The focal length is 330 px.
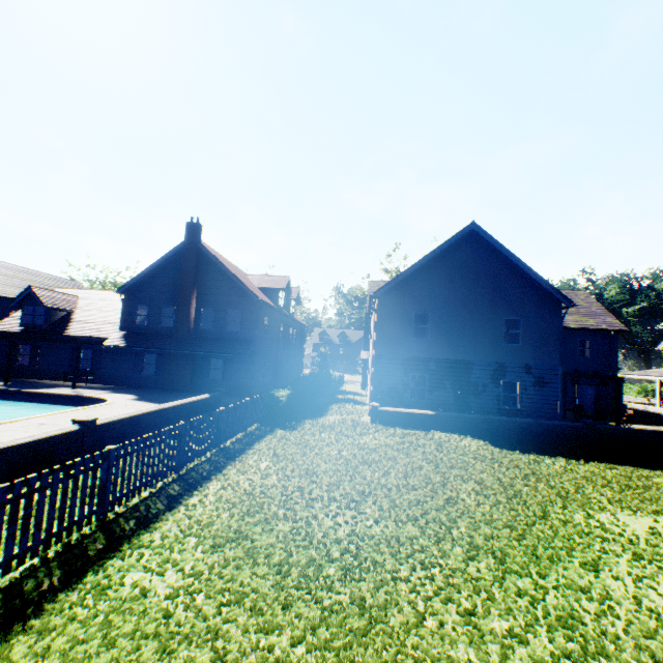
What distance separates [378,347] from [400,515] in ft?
41.5

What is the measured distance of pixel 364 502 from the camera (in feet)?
24.1

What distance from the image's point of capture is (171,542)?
213 inches

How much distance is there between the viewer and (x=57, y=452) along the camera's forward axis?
848 centimetres

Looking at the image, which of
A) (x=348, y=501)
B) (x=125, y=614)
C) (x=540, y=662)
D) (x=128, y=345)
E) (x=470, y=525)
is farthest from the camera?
(x=128, y=345)

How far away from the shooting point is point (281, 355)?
31.6 m

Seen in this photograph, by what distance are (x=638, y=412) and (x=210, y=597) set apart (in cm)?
3178

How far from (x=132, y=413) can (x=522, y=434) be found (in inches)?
653

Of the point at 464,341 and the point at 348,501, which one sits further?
the point at 464,341

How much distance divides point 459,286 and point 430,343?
3.69 metres

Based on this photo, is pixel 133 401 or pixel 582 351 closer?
pixel 133 401

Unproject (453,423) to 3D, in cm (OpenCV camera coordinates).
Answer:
(589, 444, 1605)

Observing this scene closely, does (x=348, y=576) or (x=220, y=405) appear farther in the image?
(x=220, y=405)

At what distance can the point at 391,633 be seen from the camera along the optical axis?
12.9 ft

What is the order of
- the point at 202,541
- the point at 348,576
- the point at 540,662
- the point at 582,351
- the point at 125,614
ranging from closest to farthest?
1. the point at 540,662
2. the point at 125,614
3. the point at 348,576
4. the point at 202,541
5. the point at 582,351

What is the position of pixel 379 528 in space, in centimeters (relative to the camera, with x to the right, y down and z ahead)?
(91, 373, 626)

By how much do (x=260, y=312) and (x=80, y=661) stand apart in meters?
21.9

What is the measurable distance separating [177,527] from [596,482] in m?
11.4

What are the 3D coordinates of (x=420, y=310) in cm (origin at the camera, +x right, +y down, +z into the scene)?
(512, -123, 1916)

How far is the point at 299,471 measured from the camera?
9.11m

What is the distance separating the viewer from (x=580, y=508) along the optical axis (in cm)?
782

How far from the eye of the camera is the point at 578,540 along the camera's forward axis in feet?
21.2

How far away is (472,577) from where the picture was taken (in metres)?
5.06
